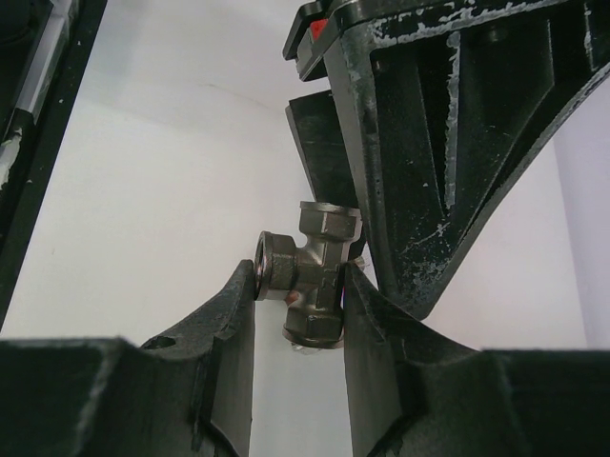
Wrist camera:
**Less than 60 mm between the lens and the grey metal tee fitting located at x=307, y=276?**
No

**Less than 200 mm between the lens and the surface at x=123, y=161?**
No

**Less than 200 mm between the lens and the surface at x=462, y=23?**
Yes

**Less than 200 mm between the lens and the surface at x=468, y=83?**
Yes

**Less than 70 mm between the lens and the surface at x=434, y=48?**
No

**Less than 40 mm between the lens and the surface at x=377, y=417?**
No

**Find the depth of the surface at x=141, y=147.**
290 mm

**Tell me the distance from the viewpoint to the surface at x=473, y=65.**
94 mm

